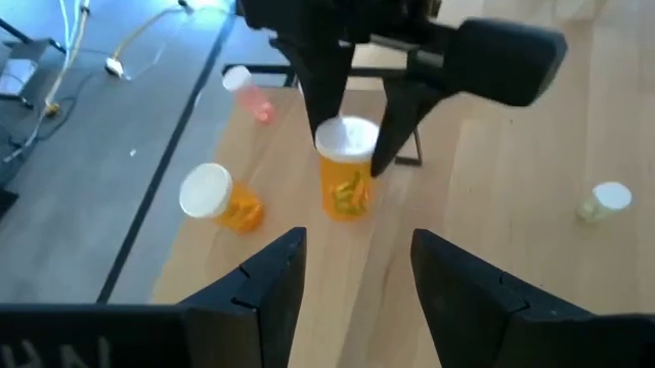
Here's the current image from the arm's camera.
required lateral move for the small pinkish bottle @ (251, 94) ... Left.
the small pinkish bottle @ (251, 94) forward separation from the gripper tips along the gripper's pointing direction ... 239 millimetres.
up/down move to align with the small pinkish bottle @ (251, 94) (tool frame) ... 30 millimetres up.
